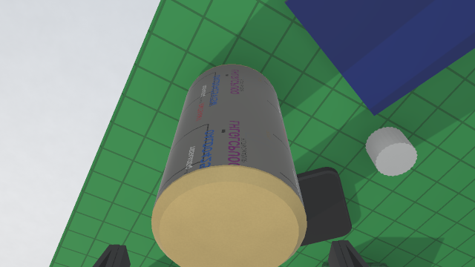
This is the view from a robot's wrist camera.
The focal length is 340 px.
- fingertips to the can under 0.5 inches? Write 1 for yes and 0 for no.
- 0
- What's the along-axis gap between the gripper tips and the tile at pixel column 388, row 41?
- 5.4 inches more.
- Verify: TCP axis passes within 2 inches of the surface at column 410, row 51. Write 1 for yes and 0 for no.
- 0
